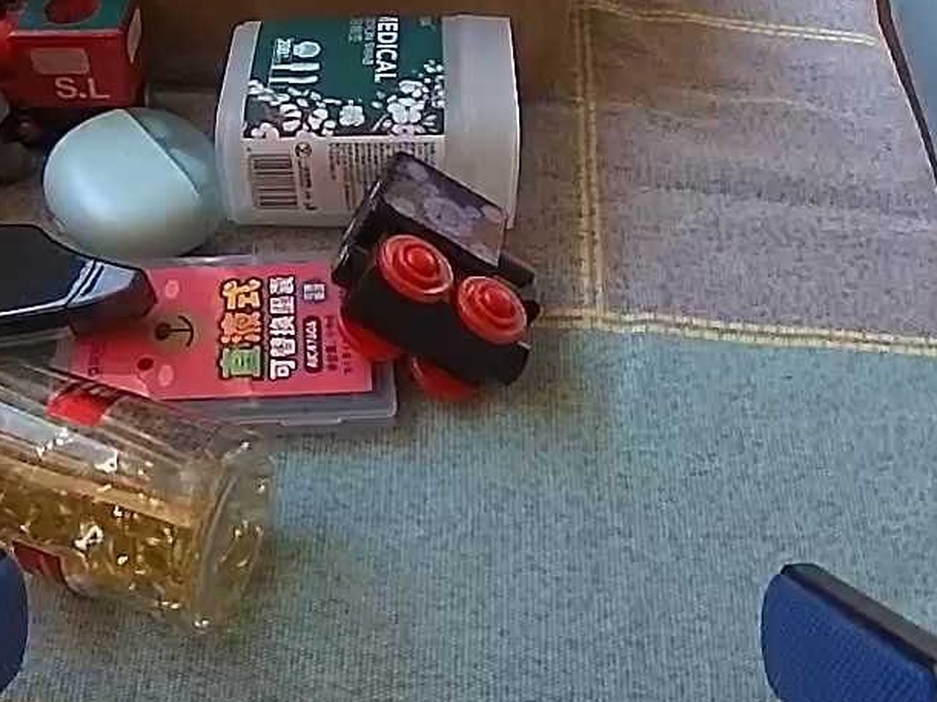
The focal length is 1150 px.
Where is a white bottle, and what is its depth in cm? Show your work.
Location: (321, 103)
Edges: (215, 124), (517, 117)
Size in the image = sqrt((517 - 215)**2 + (124 - 117)**2) = 302 px
Real size ~ 8.1 cm
Distance = focal length * real size / size in the image = 1150 * 8.1 / 302 = 30.8 cm
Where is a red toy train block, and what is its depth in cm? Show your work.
Location: (432, 283)
Edges: (347, 229), (525, 336)
Size in the image = sqrt((525 - 347)**2 + (336 - 229)**2) = 208 px
Real size ~ 5.1 cm
Distance = focal length * real size / size in the image = 1150 * 5.1 / 208 = 28.2 cm
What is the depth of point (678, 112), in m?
0.372
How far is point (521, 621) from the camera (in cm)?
25.2
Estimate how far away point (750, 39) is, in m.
0.406
